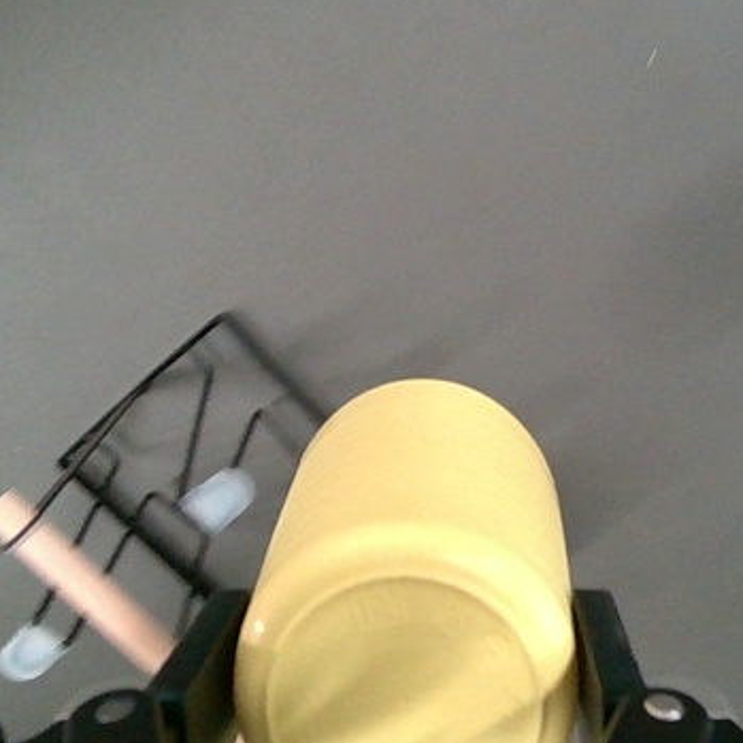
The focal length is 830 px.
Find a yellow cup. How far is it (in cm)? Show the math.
Position in the image: (407, 656)
Opposite edges: (248, 618), (569, 618)
Apparent span = 569 - 248 = 321 px
Real span ≈ 5.2 cm
Depth = focal length · real span / apparent span = 830 · 5.2 / 321 = 13.4 cm
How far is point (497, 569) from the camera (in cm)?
12.9
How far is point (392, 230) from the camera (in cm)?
46.3
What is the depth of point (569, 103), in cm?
45.4
